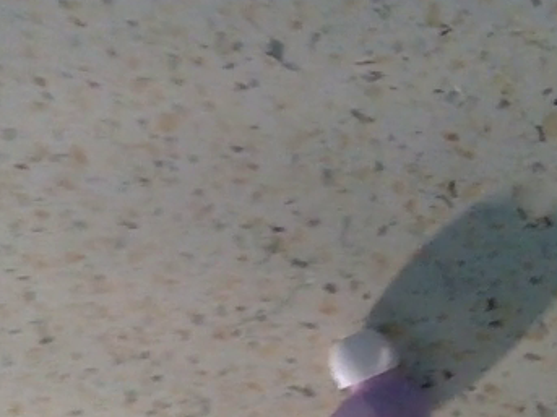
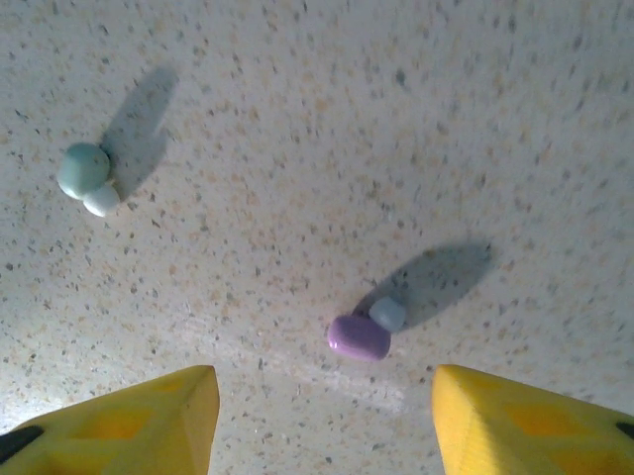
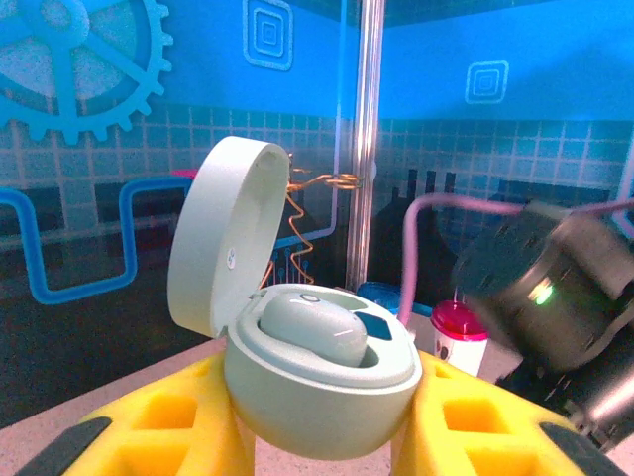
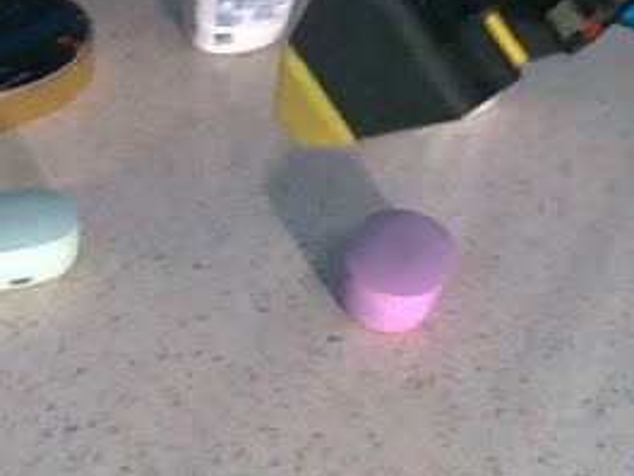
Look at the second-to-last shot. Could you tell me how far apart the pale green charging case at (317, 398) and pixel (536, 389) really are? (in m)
0.206 meters
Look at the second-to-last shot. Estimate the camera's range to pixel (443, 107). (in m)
0.780 meters
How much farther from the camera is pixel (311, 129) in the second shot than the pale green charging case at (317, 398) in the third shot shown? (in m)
0.073 meters
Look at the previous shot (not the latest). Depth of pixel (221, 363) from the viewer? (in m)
0.078 meters
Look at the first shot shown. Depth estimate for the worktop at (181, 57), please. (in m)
0.132 meters
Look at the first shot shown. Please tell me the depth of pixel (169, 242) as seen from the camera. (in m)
0.136 meters
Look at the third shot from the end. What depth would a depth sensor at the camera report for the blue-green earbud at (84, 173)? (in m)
0.139 meters
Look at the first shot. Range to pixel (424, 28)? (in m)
0.117 meters
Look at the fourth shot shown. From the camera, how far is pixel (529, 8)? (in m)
0.268 meters
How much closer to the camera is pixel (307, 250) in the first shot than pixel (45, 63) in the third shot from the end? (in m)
0.022 meters
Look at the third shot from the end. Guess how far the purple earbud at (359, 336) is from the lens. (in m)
0.132 meters
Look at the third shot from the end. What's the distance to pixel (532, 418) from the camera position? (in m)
0.071 meters
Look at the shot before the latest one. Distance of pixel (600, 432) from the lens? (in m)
0.189 meters
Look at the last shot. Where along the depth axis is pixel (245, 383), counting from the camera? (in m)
0.356 meters
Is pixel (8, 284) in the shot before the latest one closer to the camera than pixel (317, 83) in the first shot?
no
